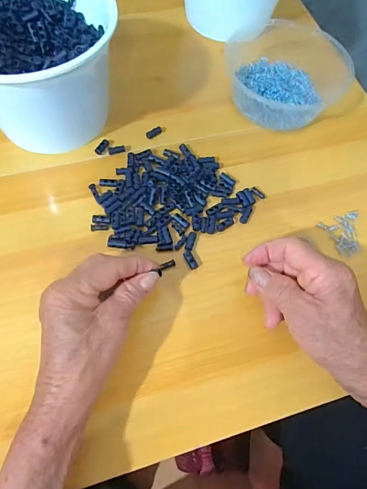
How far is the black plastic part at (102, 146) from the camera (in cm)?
37.4
